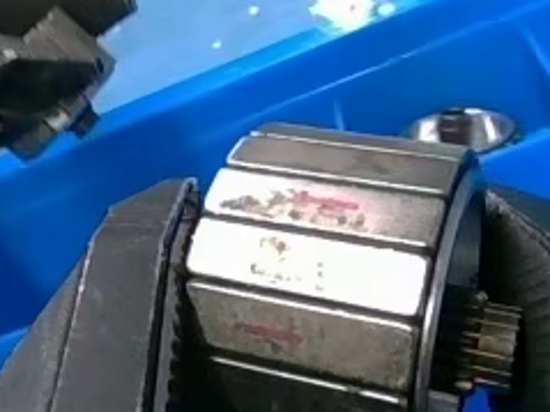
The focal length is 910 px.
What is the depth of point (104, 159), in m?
0.251
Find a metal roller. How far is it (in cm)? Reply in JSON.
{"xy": [346, 325], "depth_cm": 7.7}
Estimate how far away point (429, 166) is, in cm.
8.8
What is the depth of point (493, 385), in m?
0.081
